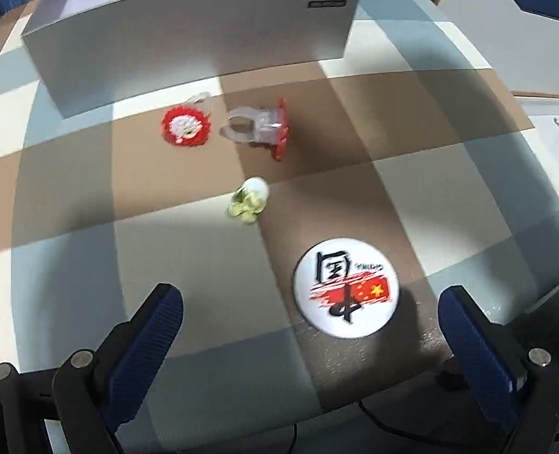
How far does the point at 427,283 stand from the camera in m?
0.133

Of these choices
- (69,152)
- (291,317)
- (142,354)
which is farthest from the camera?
(69,152)

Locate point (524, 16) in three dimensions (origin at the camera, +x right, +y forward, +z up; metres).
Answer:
(0.453, 0.390, 0.389)

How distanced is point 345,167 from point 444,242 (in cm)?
6.0

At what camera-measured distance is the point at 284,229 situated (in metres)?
0.139

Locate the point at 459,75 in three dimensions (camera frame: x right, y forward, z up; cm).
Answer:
(12.8, 19.2, 10.8)

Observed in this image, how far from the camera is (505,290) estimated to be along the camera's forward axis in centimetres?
13.3

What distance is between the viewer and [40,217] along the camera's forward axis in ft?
0.431

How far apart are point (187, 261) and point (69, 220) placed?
0.064m

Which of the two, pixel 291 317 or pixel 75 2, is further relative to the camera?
pixel 75 2

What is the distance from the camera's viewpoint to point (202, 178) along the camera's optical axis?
14.7 centimetres

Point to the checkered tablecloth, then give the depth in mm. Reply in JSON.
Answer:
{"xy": [70, 243], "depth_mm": 129}

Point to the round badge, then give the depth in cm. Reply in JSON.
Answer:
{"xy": [346, 287], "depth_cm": 12.4}

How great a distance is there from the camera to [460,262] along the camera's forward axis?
0.452 feet

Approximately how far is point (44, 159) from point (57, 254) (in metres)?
0.059

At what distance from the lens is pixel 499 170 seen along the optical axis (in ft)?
0.530

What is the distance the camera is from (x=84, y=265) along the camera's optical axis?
0.126 m

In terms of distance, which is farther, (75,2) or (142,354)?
(75,2)

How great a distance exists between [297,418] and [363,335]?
0.041m
